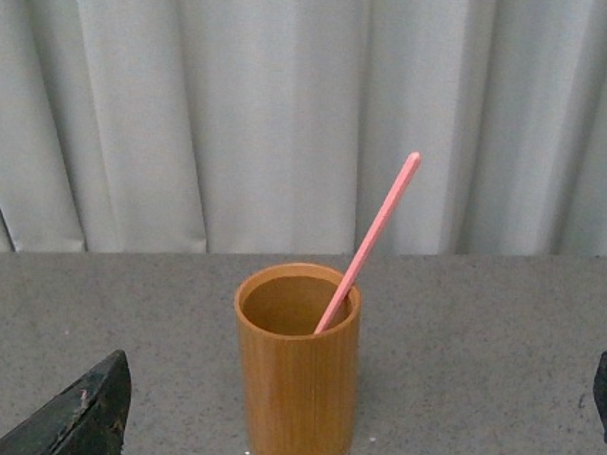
- What's the sideways correction so the jaws line up with the bamboo holder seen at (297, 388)?
- left: 1.3cm
- how much to nudge the hand left or right for the pink chopstick
[A] left: 3.3cm [B] right: 3.3cm
- [B] right: 3.3cm
- In the wrist cam view, is the bamboo holder up or down from where the gripper points, and by how much?
[A] down: 19.0cm [B] up: 19.0cm
- [A] down: 19.0cm
- What forward advance puts the fingertips level with the bamboo holder?
[A] 73.2cm [B] 18.5cm [C] 29.3cm [D] 46.3cm
- [B] 18.5cm
